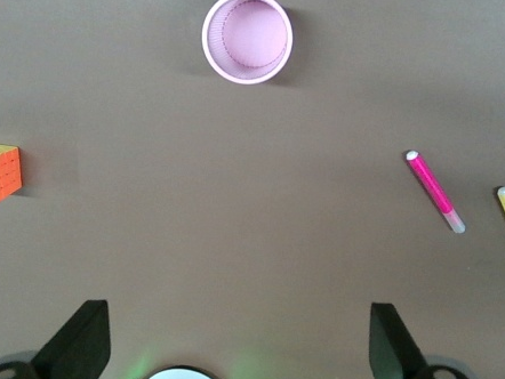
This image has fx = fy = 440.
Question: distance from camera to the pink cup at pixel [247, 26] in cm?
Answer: ~52.4 centimeters

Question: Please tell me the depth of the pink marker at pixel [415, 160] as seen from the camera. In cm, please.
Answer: ~55.7 centimeters

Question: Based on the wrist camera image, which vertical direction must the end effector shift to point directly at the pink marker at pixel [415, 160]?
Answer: Up

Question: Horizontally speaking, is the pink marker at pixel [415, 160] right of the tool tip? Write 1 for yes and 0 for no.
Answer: 1

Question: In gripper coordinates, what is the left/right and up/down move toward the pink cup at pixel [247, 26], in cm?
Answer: Left: 1.4 centimeters, up: 19.0 centimeters

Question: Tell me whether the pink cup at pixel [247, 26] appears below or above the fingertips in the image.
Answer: Above

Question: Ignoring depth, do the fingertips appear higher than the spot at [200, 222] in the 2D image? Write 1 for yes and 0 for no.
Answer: 0

